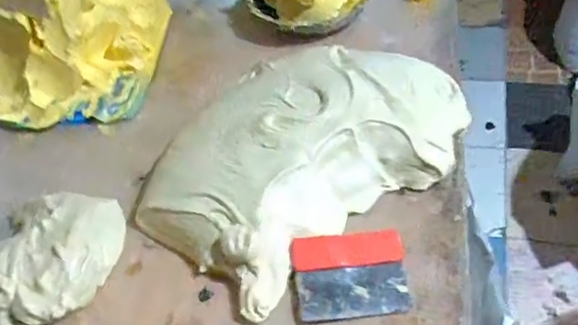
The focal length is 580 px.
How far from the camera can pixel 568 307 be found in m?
1.58

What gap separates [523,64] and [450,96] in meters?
1.40

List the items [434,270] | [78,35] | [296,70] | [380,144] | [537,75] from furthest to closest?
[537,75]
[78,35]
[296,70]
[380,144]
[434,270]

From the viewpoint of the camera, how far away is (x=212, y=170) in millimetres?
828

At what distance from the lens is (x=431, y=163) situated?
2.709ft

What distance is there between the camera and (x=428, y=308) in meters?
0.69

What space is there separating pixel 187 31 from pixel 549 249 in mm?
1192

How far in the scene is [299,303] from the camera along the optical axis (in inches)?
27.74

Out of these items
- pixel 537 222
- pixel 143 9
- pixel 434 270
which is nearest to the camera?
pixel 434 270

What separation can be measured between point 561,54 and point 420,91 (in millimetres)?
1525

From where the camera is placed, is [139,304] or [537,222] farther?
[537,222]

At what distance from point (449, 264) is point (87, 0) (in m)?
0.82

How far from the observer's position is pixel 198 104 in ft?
3.19

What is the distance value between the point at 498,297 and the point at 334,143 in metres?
0.54

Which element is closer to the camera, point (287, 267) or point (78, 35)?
point (287, 267)

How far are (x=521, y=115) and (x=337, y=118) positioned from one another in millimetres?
1517

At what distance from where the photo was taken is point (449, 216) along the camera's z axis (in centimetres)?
80.1

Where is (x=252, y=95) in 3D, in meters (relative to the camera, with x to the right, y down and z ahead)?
(-0.058, -0.108, 0.937)

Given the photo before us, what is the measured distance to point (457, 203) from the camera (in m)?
0.82

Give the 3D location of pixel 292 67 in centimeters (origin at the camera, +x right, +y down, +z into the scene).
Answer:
(0.5, -15.8, 96.8)

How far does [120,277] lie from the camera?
78.2cm

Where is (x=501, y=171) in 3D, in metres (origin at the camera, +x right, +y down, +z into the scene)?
(0.737, 0.032, 2.005)

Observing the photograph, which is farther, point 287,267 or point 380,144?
point 380,144
